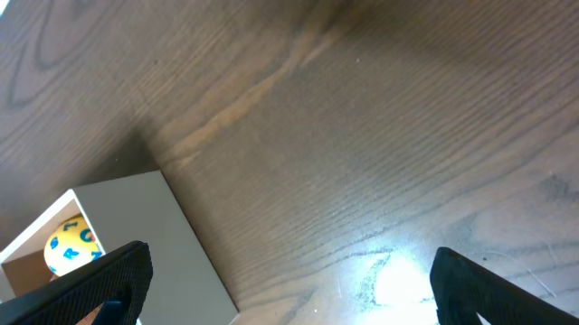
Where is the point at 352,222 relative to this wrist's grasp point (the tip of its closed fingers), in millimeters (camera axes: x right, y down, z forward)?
(60, 21, 171)

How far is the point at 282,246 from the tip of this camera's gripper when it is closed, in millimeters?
207

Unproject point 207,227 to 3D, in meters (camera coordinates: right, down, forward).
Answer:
(-0.088, 0.075, 0.327)

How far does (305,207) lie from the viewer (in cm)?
28.1

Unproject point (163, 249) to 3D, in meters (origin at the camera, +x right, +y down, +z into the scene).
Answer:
(-0.121, 0.087, 0.287)

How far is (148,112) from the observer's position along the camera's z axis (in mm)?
338

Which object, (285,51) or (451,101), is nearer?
(451,101)

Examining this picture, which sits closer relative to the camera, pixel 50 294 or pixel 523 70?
pixel 50 294

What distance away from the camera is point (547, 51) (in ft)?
0.66

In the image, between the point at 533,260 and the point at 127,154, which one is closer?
the point at 533,260

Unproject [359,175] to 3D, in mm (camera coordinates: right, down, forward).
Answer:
(64, 13, 259)

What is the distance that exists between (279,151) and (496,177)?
0.589ft

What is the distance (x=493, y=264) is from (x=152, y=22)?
40.1cm

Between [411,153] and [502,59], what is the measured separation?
0.09 m

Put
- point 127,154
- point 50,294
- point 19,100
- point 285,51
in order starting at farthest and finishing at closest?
point 19,100
point 127,154
point 285,51
point 50,294

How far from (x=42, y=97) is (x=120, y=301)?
0.46m

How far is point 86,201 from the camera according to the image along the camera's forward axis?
0.25 metres

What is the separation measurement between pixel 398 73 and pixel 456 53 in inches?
1.68

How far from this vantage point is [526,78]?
20.7 centimetres

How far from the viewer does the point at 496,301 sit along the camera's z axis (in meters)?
0.07

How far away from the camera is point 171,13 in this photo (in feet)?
1.02

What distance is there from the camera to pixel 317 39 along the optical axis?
0.26m

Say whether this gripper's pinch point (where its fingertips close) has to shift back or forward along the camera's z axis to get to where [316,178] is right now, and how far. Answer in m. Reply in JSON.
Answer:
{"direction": "forward", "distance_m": 0.179}

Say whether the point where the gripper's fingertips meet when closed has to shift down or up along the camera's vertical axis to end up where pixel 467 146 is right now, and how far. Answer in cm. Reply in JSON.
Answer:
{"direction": "up", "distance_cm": 4.6}

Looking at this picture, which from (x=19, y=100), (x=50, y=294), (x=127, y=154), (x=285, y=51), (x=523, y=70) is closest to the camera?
(x=50, y=294)

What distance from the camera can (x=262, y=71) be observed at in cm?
28.0

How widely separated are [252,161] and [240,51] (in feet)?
0.35
